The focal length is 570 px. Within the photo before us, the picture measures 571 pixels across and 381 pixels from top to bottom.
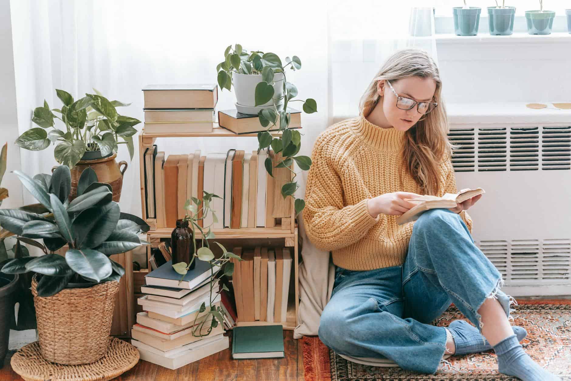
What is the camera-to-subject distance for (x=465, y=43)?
2.08 metres

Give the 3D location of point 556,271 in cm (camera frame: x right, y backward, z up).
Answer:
(97, -205, -29)

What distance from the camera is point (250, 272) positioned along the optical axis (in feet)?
6.08

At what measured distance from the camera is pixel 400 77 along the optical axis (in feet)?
5.36

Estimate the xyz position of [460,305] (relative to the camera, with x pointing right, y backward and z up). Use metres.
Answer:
(0.46, -1.51, -0.30)

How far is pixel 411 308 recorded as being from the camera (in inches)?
67.7

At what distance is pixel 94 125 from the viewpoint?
1808 mm

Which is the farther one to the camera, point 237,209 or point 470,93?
point 470,93

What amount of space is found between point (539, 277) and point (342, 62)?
1048 mm

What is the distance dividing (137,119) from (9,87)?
400mm

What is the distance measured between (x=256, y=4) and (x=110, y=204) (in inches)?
33.3

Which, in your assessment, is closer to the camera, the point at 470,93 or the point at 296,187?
the point at 296,187

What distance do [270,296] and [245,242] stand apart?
0.30 metres

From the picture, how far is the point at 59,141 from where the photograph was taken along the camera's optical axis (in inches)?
77.5

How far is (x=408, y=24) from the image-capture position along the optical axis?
1928 millimetres

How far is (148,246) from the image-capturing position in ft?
5.98

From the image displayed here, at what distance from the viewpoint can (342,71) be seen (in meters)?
1.97

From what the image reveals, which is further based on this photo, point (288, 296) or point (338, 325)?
point (288, 296)

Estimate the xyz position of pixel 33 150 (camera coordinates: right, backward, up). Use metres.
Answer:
(-0.72, -1.63, 0.11)

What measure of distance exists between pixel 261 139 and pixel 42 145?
62 cm

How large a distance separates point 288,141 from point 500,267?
956mm
